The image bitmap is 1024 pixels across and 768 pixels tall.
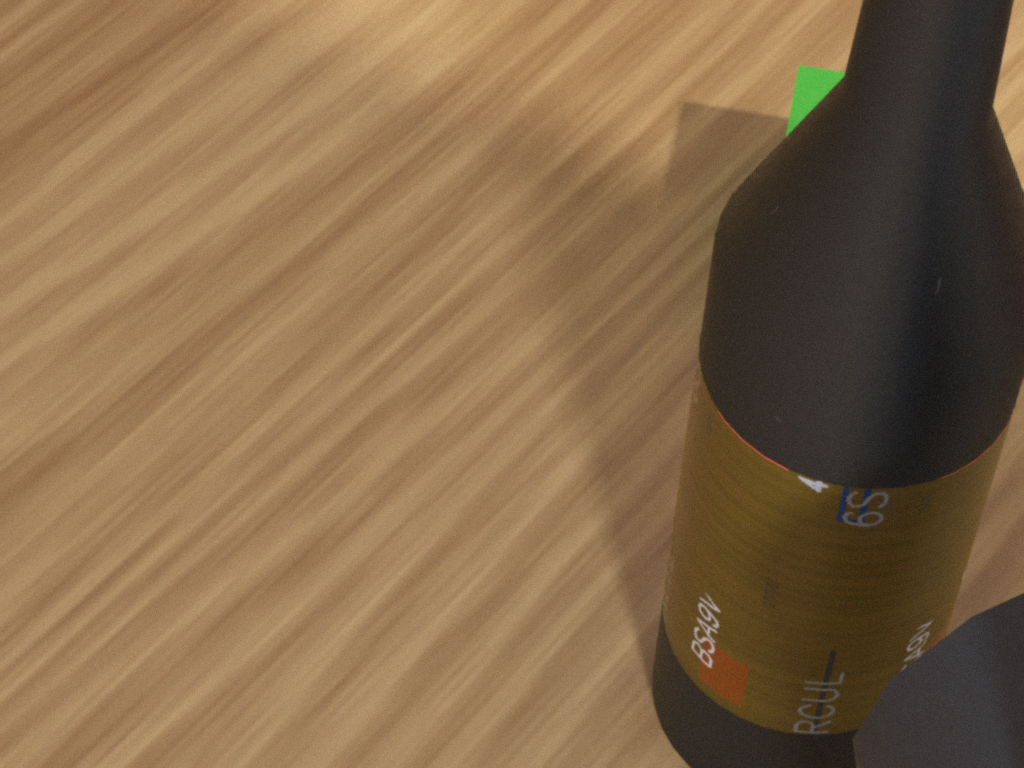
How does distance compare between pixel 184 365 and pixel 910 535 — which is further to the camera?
pixel 184 365

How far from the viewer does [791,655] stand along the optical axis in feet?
2.13

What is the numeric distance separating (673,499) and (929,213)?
24.3 centimetres

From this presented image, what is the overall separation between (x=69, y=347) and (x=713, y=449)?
0.864 feet

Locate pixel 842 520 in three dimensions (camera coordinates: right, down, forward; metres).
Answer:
(0.077, 0.032, 0.602)

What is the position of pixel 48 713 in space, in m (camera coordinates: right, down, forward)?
(-0.129, 0.092, 0.721)

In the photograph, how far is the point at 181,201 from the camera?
2.756 feet

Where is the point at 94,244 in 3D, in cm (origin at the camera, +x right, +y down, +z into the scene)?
(-13.3, -4.5, 82.7)

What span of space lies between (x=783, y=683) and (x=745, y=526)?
0.197 ft

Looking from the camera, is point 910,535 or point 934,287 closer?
point 934,287

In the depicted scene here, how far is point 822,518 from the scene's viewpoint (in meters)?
0.60

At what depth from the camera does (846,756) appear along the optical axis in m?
0.69

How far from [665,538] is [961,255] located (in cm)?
23.1

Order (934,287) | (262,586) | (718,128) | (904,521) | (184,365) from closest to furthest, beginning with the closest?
(934,287) → (904,521) → (262,586) → (184,365) → (718,128)

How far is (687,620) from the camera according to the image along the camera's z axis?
2.209 ft

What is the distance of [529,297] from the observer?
0.82 m

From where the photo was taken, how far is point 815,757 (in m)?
0.69

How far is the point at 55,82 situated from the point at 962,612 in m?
0.35

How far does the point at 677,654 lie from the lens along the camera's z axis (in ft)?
2.26

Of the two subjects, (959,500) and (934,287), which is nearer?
(934,287)

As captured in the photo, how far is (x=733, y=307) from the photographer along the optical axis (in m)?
0.58

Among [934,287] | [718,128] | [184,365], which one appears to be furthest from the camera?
[718,128]

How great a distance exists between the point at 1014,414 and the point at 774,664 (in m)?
0.18
